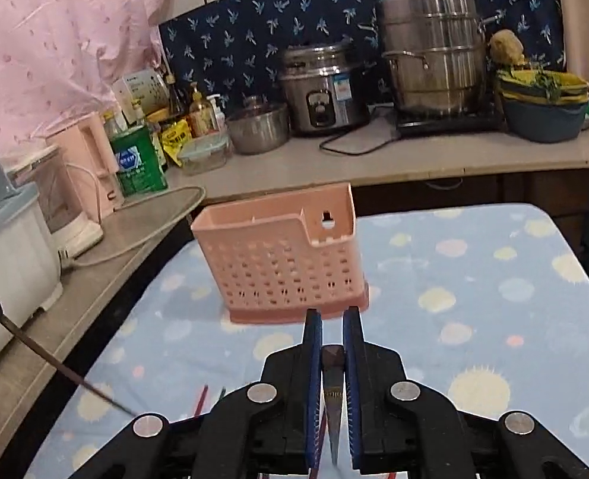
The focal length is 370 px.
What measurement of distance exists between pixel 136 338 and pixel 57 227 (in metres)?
0.358

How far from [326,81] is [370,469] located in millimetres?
985

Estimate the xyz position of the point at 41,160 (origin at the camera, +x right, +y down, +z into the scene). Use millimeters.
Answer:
(-514, -151, 600)

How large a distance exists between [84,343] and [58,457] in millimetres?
206

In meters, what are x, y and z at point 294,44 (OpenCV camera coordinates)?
(-0.014, -0.667, 1.145)

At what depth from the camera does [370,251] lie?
0.550m

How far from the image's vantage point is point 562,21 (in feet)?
2.507

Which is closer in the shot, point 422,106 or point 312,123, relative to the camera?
point 422,106

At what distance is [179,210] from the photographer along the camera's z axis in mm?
724

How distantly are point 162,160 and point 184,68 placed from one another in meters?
0.450

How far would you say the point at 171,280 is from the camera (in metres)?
0.620

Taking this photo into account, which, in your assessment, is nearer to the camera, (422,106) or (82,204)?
(82,204)

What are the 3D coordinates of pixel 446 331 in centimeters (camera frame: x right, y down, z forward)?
(16.5, 10.3, 37.4)

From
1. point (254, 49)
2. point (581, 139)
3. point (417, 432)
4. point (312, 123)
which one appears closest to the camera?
point (417, 432)

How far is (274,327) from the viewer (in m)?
0.459

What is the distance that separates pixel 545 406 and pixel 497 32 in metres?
0.960

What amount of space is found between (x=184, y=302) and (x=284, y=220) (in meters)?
0.261

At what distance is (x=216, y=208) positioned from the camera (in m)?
0.465

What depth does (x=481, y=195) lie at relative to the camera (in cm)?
78.1

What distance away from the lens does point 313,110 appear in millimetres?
970

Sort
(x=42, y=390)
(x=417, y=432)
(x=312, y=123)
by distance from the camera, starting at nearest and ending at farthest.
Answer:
(x=417, y=432) → (x=42, y=390) → (x=312, y=123)

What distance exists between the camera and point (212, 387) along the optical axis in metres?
0.394

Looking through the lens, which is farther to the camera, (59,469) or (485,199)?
(485,199)
